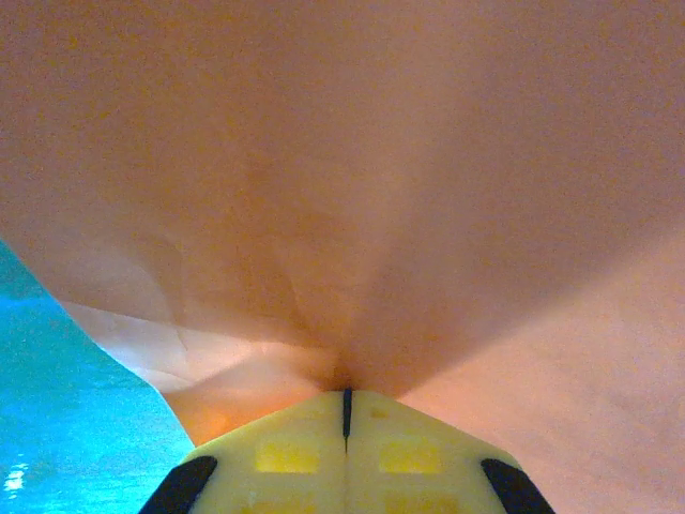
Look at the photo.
The distance from the camera to the spot at pixel column 436, row 312 is 8 cm.
From the lens, the spot at pixel column 288, row 253 is about 7 cm away.
The spot at pixel column 462, row 259 is at a depth of 8 cm.
Looking through the camera, the spot at pixel column 105, row 414 is about 8 cm away.
The spot at pixel column 407, row 80 appears at a camera distance of 6 cm.
The z-distance from the camera to the spot at pixel column 594, row 56 is 6 cm.
Measured from the camera, the spot at pixel column 36, row 432 is 8 cm away.
